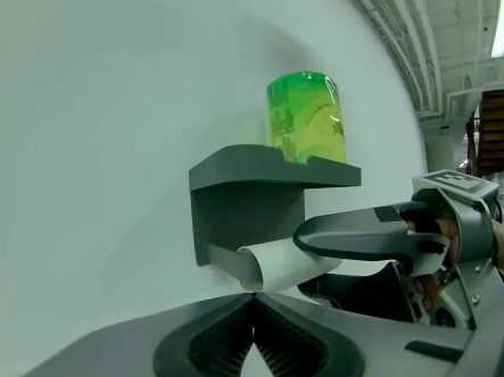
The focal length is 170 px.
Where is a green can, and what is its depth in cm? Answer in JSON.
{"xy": [306, 122], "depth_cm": 14.6}
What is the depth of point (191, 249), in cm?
16.4
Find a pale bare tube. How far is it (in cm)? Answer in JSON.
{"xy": [283, 265], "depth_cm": 11.4}
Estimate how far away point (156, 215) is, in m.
0.144
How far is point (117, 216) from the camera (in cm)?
12.4
